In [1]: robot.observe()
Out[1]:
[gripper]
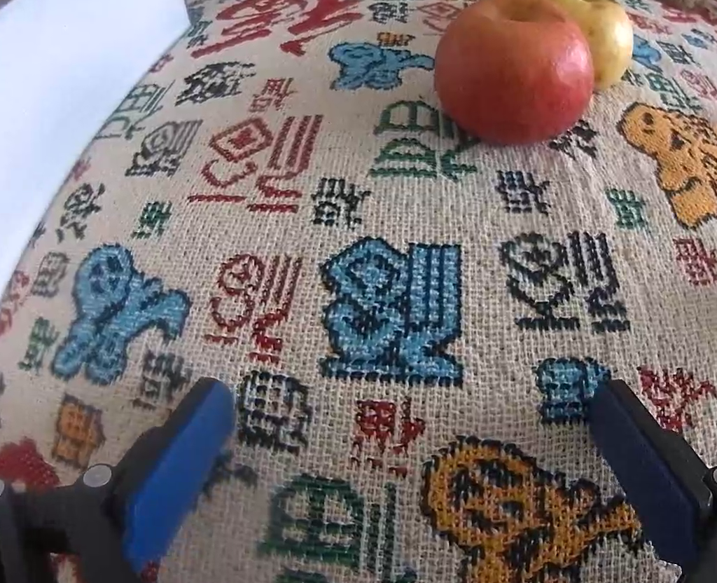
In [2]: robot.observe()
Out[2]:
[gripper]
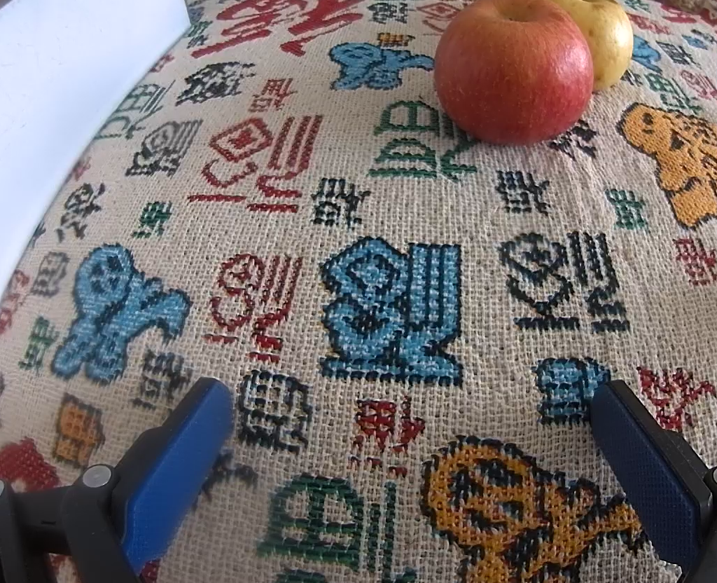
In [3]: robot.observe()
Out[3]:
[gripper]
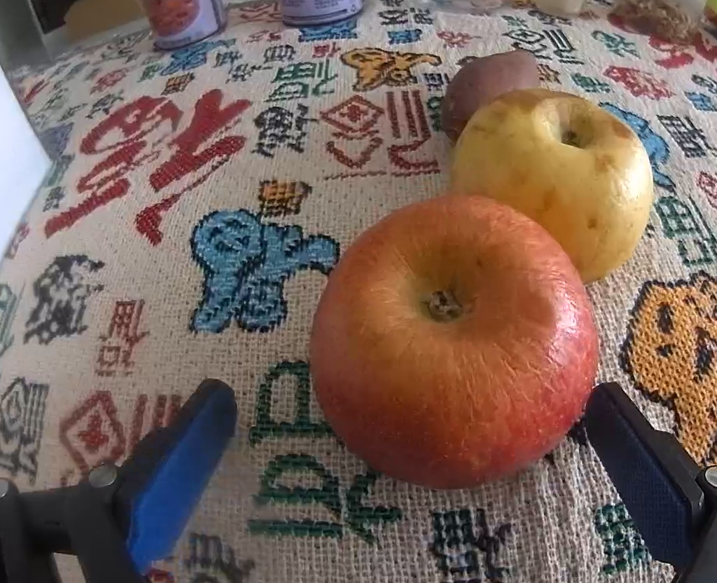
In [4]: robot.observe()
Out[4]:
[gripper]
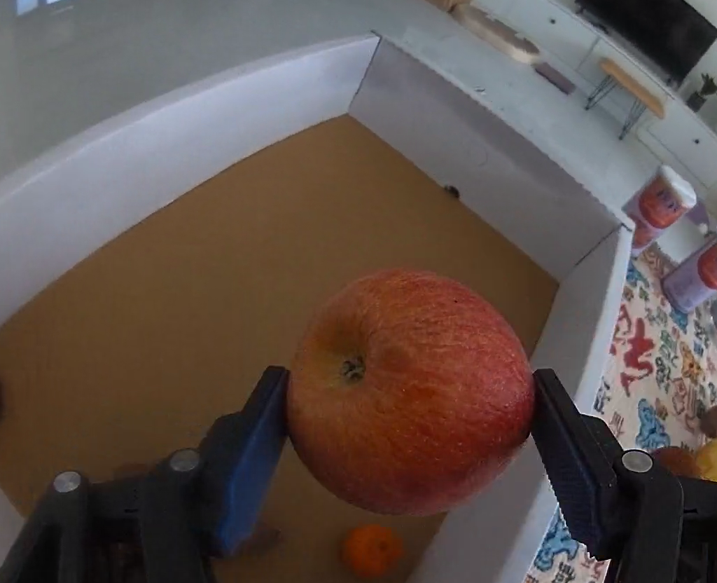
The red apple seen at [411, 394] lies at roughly 7.8 centimetres from the camera.
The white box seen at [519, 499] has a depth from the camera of 18.4 centimetres.
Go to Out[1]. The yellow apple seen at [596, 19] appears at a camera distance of 14.9 centimetres.
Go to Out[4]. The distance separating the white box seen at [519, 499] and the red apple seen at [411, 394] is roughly 15.1 centimetres.
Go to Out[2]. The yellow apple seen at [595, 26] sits 15.0 centimetres from the camera.
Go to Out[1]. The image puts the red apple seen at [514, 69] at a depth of 12.6 centimetres.
